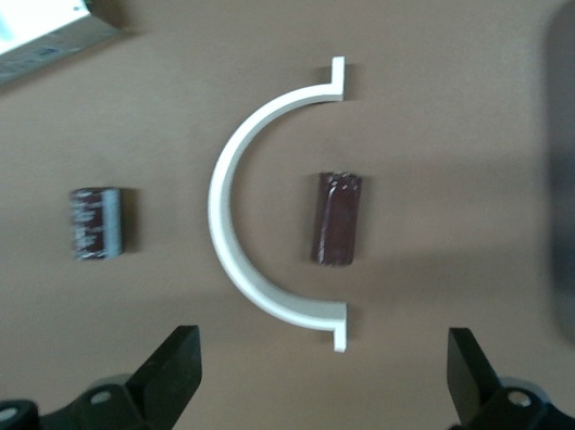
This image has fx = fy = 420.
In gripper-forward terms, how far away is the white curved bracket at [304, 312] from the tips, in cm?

13 centimetres

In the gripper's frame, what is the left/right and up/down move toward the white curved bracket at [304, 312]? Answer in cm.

left by 2 centimetres, down by 3 centimetres

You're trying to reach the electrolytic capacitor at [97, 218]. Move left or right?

left

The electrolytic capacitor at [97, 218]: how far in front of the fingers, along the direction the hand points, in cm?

11 centimetres

